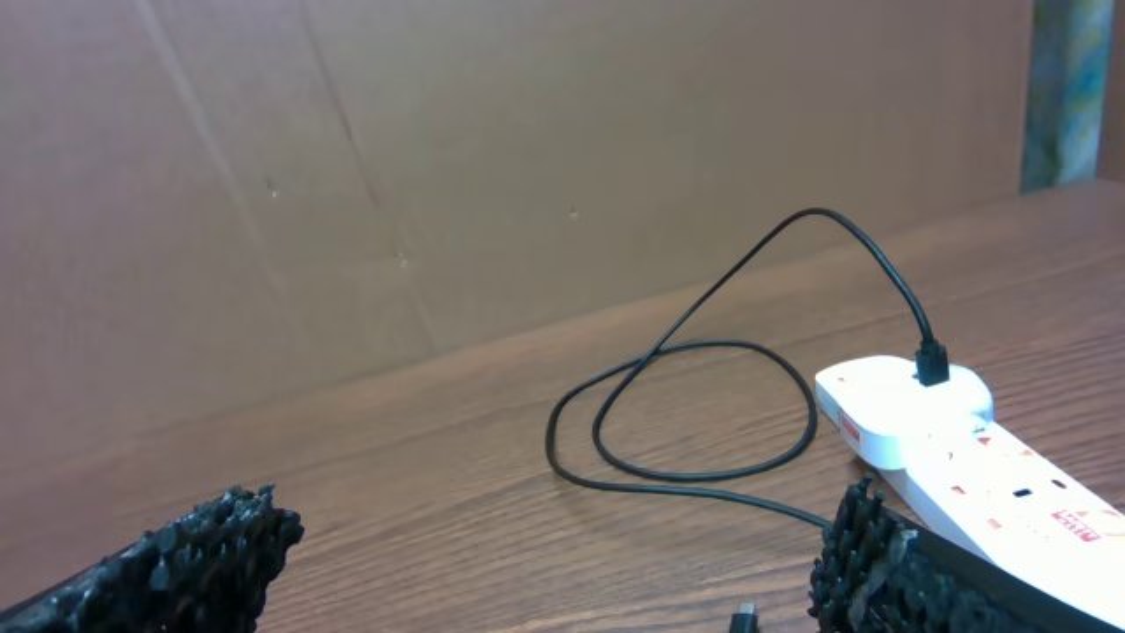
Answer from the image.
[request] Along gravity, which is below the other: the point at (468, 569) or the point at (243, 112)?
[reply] The point at (468, 569).
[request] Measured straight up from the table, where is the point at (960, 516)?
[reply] Approximately 0.032 m.
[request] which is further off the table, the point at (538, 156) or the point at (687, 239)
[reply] The point at (538, 156).
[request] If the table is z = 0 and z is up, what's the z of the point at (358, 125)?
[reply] Approximately 0.259 m.
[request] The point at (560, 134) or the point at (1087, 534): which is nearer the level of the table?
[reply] The point at (1087, 534).
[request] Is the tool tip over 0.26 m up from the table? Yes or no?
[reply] No.
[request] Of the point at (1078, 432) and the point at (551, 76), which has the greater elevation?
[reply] The point at (551, 76).
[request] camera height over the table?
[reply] Approximately 0.260 m.
